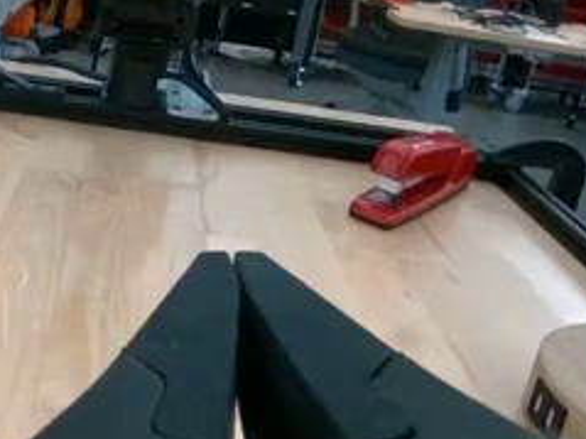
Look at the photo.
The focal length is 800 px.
Guess how far pixel (440,280) is from the lens. roughly 584 mm
Estimate the camera's range to pixel (243,62). roughly 3917 mm
Where along the depth axis is pixel (150,302), counting from the camera? roughly 463 mm
What's the range from the camera to pixel (148,221)? roughly 564 mm
